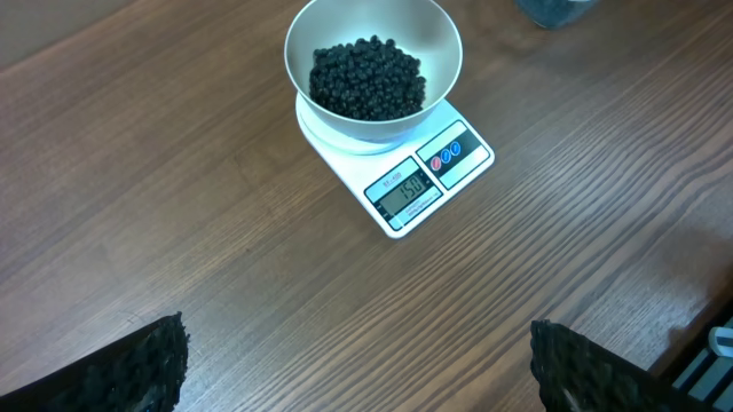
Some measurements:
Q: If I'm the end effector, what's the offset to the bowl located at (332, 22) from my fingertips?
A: 37 millimetres to the left, 76 millimetres up and 365 millimetres forward
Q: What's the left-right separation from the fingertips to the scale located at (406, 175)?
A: 41 millimetres to the right
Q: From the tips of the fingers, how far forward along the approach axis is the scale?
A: 298 millimetres
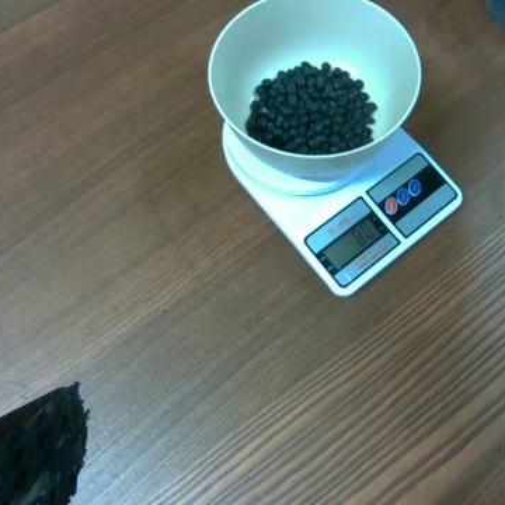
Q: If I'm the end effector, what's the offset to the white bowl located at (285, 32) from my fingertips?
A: 19 millimetres to the left, 71 millimetres up and 375 millimetres forward
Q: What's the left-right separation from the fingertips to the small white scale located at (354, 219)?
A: 42 millimetres to the right
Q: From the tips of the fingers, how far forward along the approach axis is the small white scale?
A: 300 millimetres
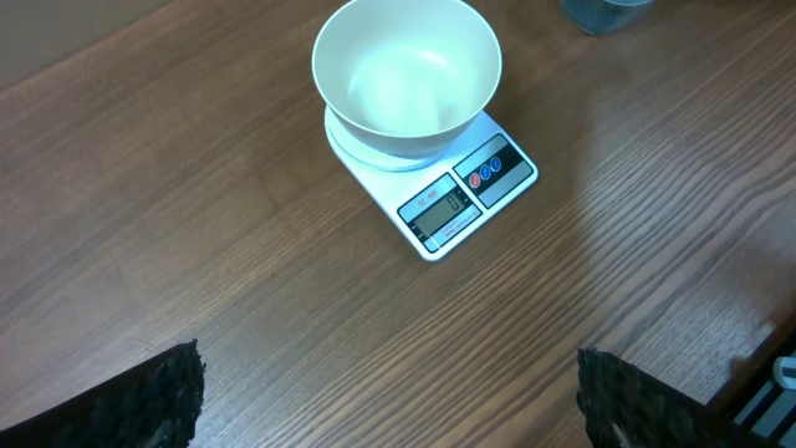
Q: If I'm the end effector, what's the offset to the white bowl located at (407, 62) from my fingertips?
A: 9 millimetres to the right, 39 millimetres up and 385 millimetres forward
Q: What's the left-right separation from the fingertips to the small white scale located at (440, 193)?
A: 41 millimetres to the right
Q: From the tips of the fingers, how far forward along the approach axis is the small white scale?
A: 299 millimetres
